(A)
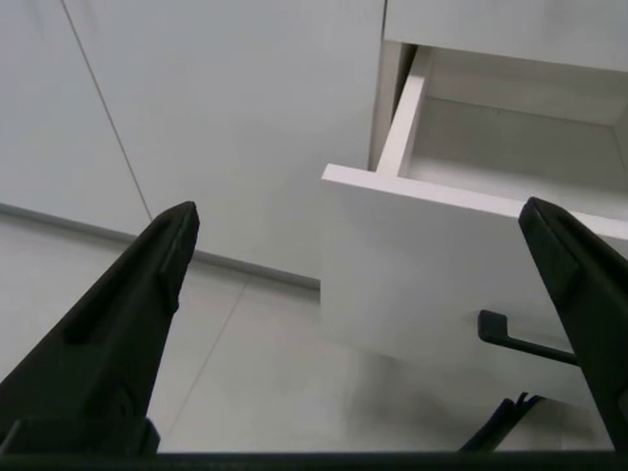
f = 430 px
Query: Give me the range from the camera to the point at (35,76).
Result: 0.624 metres
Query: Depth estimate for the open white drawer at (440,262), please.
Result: 0.282 metres
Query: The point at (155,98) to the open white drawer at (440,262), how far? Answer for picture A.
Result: 0.468 metres
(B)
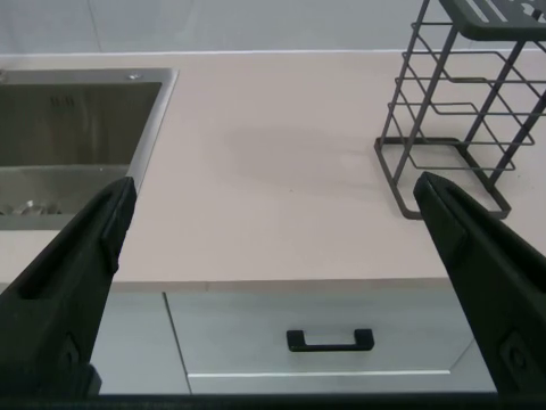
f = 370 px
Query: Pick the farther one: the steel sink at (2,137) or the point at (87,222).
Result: the steel sink at (2,137)
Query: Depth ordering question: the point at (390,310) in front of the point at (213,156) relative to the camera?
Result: yes
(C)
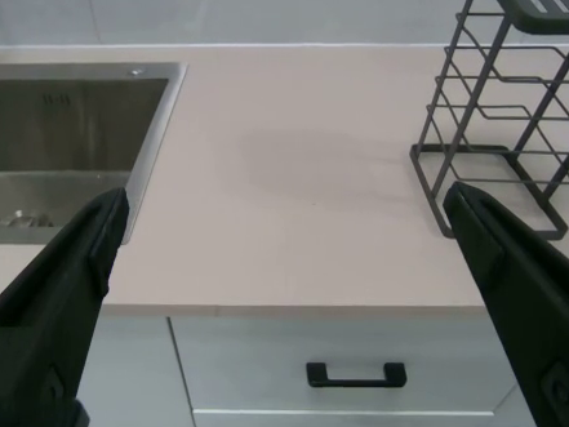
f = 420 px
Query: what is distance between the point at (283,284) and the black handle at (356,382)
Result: 0.161 metres
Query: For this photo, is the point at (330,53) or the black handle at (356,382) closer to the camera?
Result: the black handle at (356,382)
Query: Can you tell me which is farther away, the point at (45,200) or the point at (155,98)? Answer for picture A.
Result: the point at (45,200)
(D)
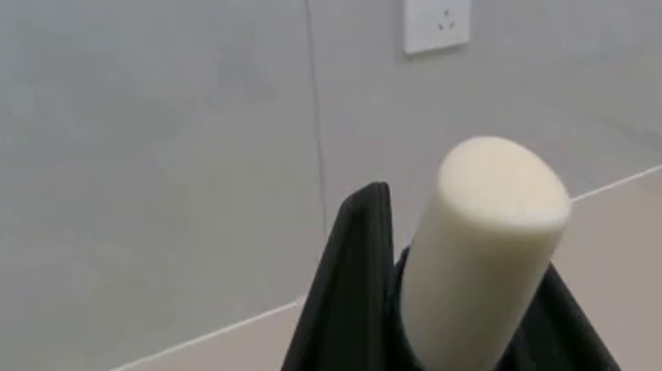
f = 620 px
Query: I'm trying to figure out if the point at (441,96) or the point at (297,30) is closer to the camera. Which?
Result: the point at (297,30)
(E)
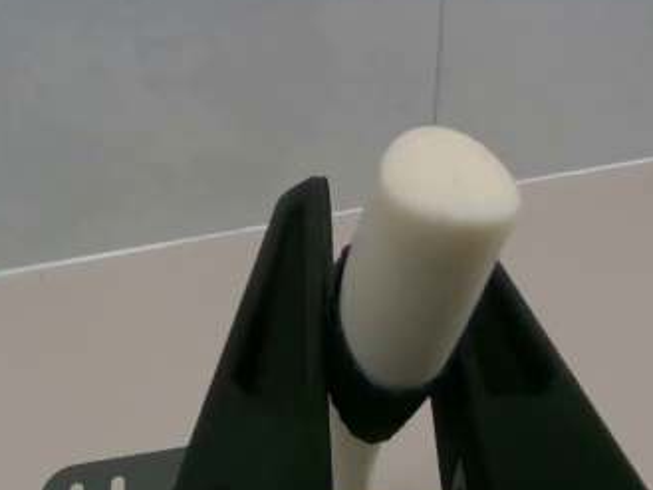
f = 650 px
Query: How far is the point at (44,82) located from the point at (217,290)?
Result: 0.233 metres
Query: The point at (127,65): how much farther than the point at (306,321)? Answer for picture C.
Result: 0.324 metres
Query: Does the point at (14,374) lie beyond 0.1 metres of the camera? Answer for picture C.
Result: no
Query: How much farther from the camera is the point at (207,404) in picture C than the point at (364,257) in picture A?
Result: 0.180 metres
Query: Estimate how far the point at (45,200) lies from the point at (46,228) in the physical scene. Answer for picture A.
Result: 0.171 metres
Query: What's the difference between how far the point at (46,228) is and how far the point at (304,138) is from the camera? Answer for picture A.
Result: 0.455 metres
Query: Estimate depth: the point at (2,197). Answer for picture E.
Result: 0.588 metres
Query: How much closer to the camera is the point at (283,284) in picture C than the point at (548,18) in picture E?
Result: 0.251 metres
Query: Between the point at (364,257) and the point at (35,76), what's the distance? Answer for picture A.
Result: 0.593 metres
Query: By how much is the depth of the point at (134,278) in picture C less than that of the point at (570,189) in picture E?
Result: 0.351 metres
